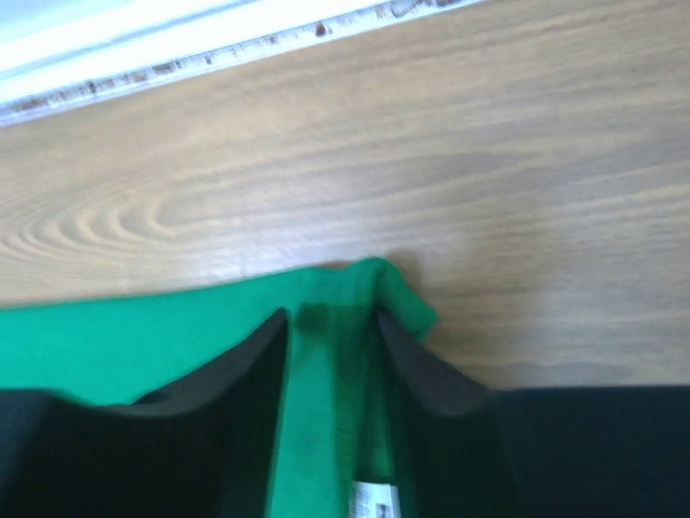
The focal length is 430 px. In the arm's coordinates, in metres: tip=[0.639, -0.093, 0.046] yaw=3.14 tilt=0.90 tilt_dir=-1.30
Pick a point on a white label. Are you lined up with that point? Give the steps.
White label: at (371, 499)
Where the gripper would land if it went straight down: (341, 313)
Error right in the image: about 0.010 m
Error up in the image: about -0.072 m
Image right, in the arm's axes = (cos(yaw), sin(yaw)) = (cos(3.14), sin(3.14)) = (-1.000, 0.002)
Image up, in the arm's axes = (-sin(yaw), cos(yaw)) = (-0.002, -1.000)
Move = error right * image right + error up * image up = 0.010 * (-1.000, 0.002) + (-0.072) * (-0.002, -1.000) = (-0.010, 0.072) m
New position = tip + move = (0.639, -0.093) + (-0.010, 0.072) = (0.629, -0.021) m
Length of the move = sqrt((-0.010)^2 + 0.072^2) = 0.073 m
Lined up (within 0.02 m)? 0.073 >= 0.02, so no
